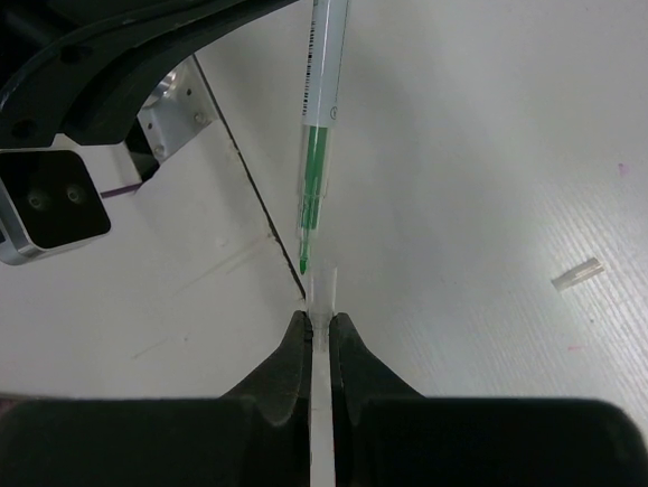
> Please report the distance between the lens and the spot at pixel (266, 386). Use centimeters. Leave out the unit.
8.4
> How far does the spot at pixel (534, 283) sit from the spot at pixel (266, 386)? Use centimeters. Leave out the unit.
28.9
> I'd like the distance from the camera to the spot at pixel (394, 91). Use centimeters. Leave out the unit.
35.8
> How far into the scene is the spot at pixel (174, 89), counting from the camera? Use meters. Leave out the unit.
0.441
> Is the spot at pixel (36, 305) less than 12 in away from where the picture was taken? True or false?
false
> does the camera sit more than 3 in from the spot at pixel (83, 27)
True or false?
true
